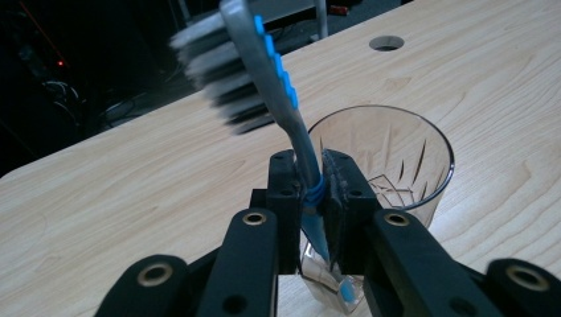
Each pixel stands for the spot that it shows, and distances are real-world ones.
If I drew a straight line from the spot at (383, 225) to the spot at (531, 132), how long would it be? 0.293 m
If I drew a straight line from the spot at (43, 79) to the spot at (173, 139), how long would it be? 1.425 m
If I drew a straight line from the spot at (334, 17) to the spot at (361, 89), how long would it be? 2.047 m
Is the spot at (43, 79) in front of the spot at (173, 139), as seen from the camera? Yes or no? no
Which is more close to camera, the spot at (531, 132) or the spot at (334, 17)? the spot at (531, 132)
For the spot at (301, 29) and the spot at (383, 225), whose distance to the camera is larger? the spot at (301, 29)
